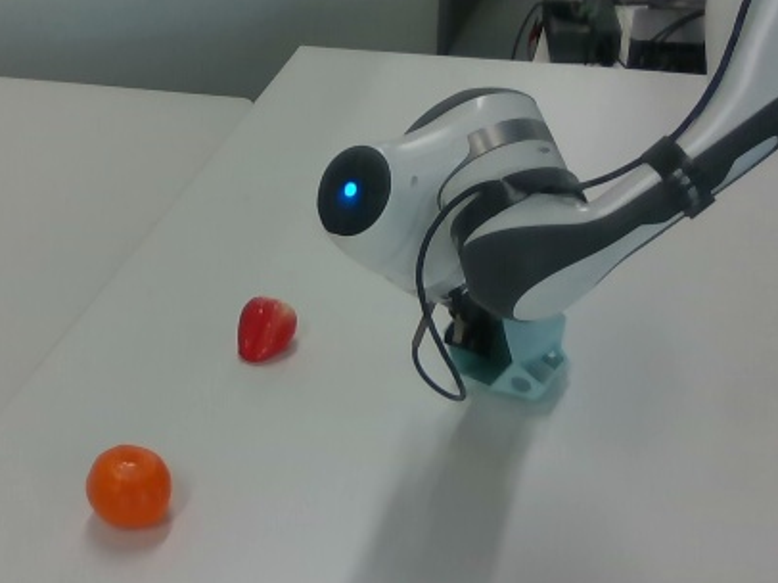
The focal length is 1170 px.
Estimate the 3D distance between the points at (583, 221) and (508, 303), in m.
0.077
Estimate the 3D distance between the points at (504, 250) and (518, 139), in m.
0.087
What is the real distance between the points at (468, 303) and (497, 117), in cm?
21.9
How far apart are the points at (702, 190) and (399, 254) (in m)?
0.217
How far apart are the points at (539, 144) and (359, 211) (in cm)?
13.8
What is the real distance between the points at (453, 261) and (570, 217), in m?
0.141
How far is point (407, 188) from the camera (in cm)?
85.0
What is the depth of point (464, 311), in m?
1.057
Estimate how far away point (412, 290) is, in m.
0.970
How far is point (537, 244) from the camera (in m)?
0.808
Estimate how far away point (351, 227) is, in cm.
86.0
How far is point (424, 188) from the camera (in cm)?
86.0
